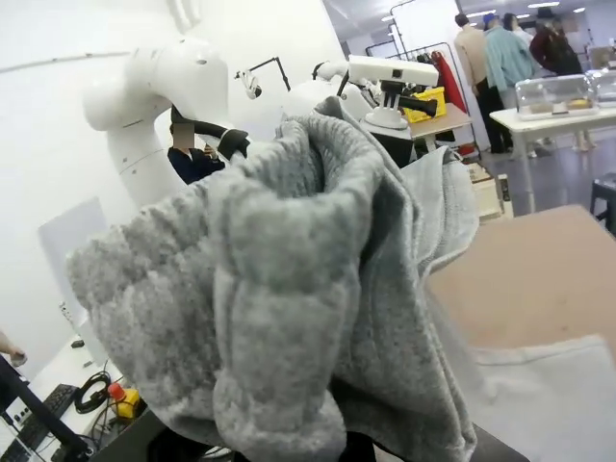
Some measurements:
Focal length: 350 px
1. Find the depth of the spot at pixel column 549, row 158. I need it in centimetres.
Roughly 306.3 centimetres from the viewpoint.
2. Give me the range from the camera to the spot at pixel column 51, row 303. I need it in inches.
I'd say 79.4 inches.
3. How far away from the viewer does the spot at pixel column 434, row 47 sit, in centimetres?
I'd estimate 343.1 centimetres.
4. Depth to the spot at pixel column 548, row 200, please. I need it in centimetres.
Somewhere near 232.8 centimetres.
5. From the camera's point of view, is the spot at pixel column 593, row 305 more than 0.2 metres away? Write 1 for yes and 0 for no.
1
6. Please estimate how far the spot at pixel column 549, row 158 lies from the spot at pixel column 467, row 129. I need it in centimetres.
It's about 108.3 centimetres.
